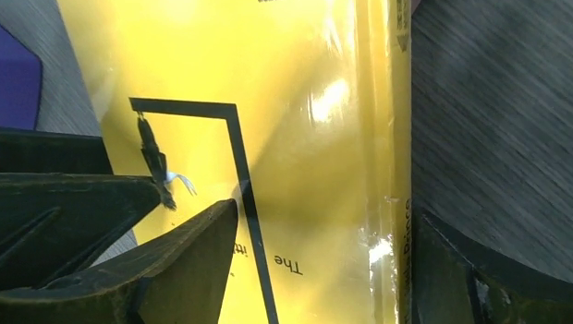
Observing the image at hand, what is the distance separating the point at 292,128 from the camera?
0.124 m

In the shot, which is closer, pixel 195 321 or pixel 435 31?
pixel 195 321

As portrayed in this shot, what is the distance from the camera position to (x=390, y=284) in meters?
0.124

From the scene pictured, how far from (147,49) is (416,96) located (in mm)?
104

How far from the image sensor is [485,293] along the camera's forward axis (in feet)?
0.236

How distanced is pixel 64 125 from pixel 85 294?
0.243 m

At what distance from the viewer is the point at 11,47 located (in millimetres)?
270

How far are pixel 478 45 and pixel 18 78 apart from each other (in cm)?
26.9

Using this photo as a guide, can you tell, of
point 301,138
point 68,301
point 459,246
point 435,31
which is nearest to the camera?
point 68,301

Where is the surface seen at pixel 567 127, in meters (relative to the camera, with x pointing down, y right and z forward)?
(-0.012, 0.101, 0.134)

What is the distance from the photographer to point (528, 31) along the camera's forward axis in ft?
0.440

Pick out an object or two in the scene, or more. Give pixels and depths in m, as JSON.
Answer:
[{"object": "book", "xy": [302, 101], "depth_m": 0.117}]

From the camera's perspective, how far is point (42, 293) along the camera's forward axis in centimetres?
6.7

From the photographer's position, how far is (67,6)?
0.166 metres

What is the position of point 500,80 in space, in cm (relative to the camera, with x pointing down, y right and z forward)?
(-3.1, 8.0, 14.2)

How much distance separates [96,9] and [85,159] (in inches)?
3.03

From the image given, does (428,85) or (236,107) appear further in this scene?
(428,85)

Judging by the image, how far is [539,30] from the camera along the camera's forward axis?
133 mm
